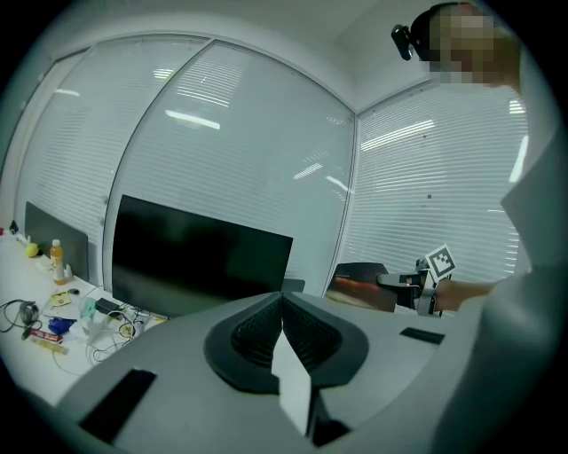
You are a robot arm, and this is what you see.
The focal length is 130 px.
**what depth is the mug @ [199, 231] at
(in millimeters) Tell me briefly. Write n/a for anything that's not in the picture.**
n/a

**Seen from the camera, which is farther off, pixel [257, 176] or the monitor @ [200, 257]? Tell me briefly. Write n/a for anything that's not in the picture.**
I think pixel [257, 176].

